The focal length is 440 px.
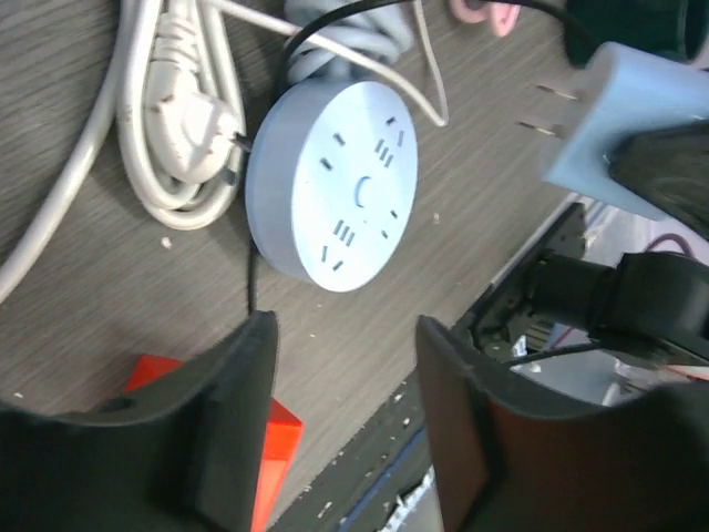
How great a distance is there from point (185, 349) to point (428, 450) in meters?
0.248

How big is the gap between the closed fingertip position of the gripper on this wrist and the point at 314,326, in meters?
0.113

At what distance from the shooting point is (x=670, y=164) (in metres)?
0.120

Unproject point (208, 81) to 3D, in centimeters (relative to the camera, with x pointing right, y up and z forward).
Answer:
(-5.4, 6.9, 15.9)

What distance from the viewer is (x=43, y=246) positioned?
0.156 metres

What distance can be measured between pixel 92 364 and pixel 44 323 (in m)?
0.026

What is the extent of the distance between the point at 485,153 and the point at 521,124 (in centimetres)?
5.0

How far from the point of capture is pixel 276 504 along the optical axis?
0.897 feet

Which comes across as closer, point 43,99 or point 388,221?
point 43,99

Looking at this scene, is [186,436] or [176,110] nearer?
[186,436]

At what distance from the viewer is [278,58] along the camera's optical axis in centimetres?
20.5

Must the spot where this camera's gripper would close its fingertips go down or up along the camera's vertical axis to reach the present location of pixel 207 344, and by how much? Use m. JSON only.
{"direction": "down", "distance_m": 0.019}

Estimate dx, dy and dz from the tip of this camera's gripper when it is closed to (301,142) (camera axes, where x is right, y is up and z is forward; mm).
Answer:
(-19, 70, 31)

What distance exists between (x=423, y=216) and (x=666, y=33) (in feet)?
0.738

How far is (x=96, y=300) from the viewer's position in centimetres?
17.8

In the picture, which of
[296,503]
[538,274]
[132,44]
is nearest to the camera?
[132,44]

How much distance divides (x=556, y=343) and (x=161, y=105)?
46.5 centimetres

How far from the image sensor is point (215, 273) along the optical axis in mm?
210

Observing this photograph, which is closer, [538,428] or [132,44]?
[538,428]

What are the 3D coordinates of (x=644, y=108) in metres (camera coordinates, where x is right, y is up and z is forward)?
(0.080, 0.045, 0.120)

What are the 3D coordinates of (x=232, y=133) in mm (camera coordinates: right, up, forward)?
(-46, 51, 162)

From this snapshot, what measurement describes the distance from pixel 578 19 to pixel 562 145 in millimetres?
300

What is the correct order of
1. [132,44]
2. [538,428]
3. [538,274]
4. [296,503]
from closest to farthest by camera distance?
[538,428], [132,44], [296,503], [538,274]

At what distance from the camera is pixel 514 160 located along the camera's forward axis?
36.3 cm

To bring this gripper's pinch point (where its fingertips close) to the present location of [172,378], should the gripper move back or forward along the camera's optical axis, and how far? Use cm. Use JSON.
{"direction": "back", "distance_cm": 6.2}

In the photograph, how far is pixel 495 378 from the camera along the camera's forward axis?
0.287ft

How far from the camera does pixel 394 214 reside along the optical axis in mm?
240
